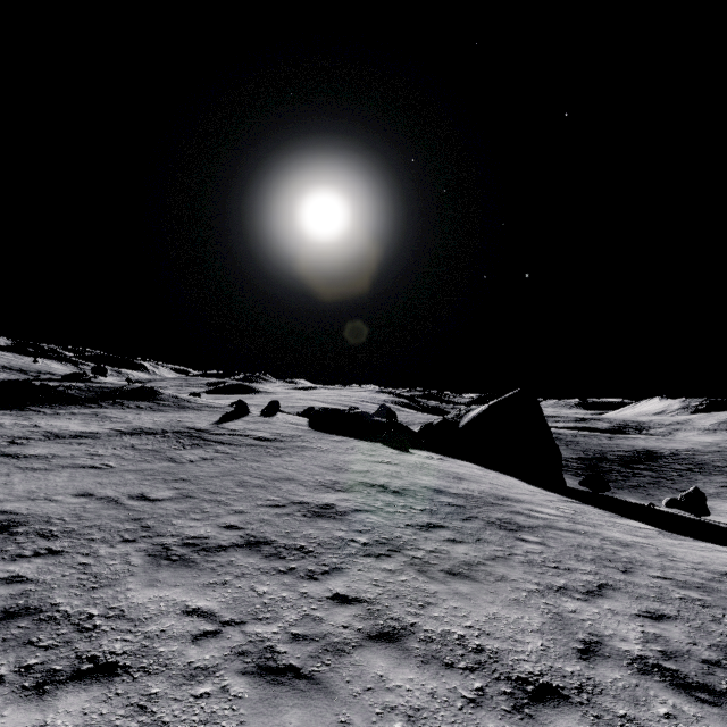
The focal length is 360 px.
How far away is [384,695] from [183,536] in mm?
6141

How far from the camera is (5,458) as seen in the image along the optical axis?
14359 mm

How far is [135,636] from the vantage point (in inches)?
208

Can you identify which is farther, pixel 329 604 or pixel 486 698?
pixel 329 604

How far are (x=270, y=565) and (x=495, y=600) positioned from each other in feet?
14.9

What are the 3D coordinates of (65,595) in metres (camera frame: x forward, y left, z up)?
(6.10, 5.01, -3.90)

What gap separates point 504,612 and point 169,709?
5.36m

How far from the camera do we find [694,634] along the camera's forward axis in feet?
20.8

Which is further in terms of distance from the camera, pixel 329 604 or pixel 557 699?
pixel 329 604

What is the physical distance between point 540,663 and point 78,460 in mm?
17197

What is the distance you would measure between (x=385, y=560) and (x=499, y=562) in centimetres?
273

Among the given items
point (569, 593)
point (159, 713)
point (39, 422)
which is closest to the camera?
point (159, 713)

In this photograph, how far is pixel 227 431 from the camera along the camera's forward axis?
963 inches

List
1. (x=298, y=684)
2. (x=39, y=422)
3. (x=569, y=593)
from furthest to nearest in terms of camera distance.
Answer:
(x=39, y=422), (x=569, y=593), (x=298, y=684)

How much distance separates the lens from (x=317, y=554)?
325 inches

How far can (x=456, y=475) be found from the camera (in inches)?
725

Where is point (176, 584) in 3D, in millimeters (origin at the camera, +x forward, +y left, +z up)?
(6699, 3444, -4072)

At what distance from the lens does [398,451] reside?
23.5 meters

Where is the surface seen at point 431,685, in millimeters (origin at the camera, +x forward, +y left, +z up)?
(4820, -896, -4270)

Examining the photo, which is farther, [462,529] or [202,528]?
[462,529]

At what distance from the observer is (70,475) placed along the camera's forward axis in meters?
12.8

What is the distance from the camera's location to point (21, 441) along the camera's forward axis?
57.7 ft

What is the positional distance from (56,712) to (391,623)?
173 inches
